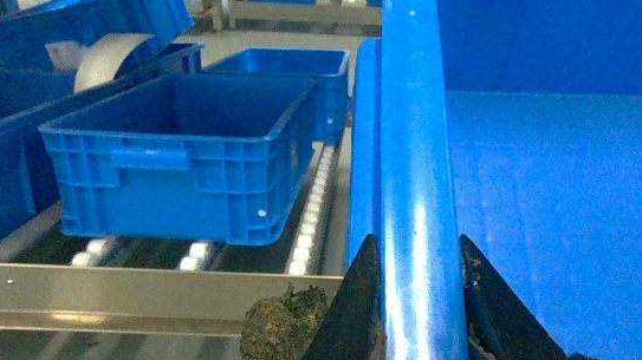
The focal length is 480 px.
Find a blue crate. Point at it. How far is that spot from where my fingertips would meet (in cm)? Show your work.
Where the fingertips would meet: pixel (416, 255), depth ≈ 10.0 cm
Blue crate: pixel (185, 156), depth ≈ 60.8 cm
Ahead = object depth − fingertip depth = 60.8 − 10.0 = 50.8 cm
Right of the fingertips ≈ -25.0 cm
Down from the fingertips ≈ -1.1 cm
Distance = √(ahead² + right² + down²) = √(50.8² + (-25.0)² + (-1.1)²) = 56.6 cm
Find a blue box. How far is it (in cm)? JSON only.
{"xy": [146, 5], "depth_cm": 112.7}
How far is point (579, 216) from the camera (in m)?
0.272
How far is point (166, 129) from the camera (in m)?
0.984
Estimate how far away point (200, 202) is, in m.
0.647
